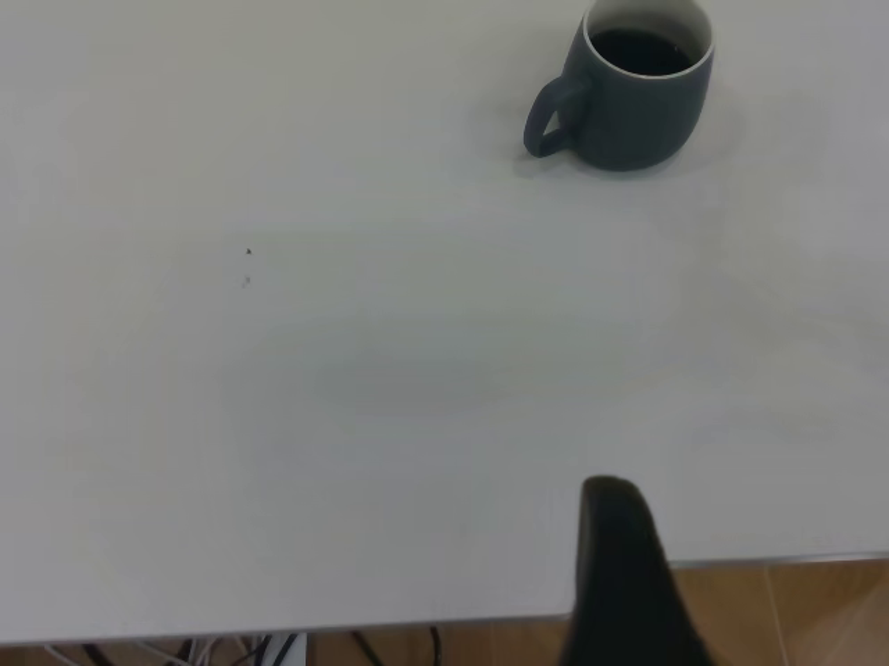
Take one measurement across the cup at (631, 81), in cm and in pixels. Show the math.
Physical size ≈ 8.8 cm
Edges: (564, 69), (705, 95)
Size in pixels = √((705 - 564)² + (95 - 69)²) = 143 px
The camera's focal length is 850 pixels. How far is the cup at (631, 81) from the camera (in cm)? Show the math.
Depth = focal length × physical size / size in pixels = 850 × 8.8 / 143 = 52.3 cm
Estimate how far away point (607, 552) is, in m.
0.101
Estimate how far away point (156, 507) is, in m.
0.476
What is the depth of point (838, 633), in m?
1.385
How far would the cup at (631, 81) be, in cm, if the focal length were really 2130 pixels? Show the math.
Depth = focal length × physical size / size in pixels = 2130 × 8.8 / 143 = 131.1 cm
